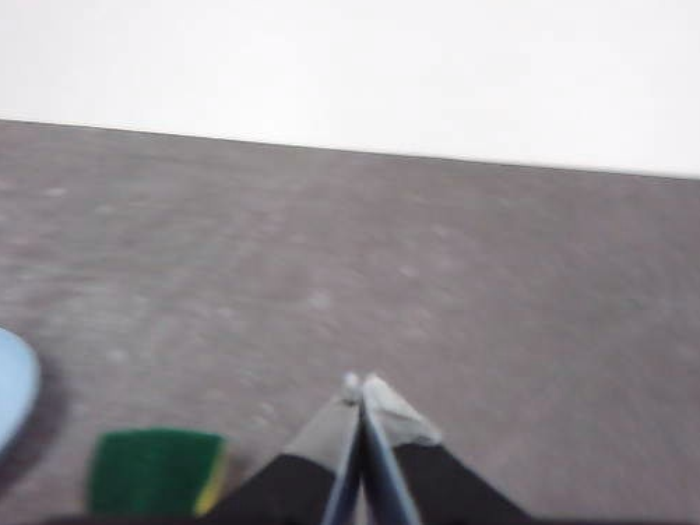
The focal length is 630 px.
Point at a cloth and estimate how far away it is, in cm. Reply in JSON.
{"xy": [158, 469], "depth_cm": 32.2}
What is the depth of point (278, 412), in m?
0.41
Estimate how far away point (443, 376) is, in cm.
43.4
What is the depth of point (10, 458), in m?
0.38
